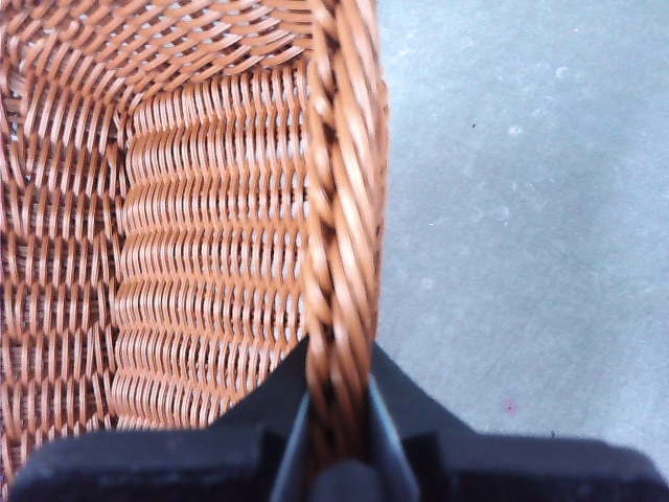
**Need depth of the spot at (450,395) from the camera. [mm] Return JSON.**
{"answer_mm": 402}

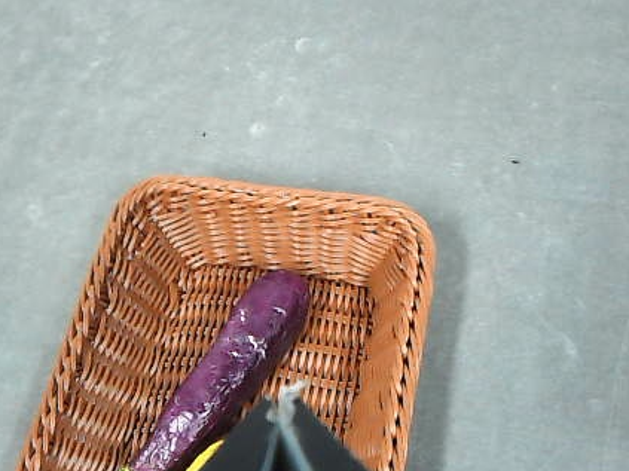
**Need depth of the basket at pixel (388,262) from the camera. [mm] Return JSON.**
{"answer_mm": 397}

